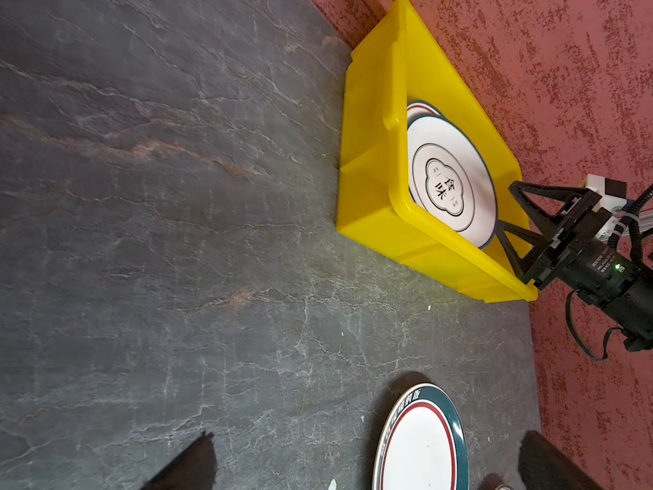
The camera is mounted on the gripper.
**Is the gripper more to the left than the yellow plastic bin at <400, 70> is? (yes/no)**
yes

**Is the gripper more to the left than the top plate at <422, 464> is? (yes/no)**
yes

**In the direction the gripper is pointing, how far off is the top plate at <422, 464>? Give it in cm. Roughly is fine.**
16

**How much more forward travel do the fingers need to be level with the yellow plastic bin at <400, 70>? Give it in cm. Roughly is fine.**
28

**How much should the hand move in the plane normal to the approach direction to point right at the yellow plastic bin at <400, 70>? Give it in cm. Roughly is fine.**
3 right, then 12 up

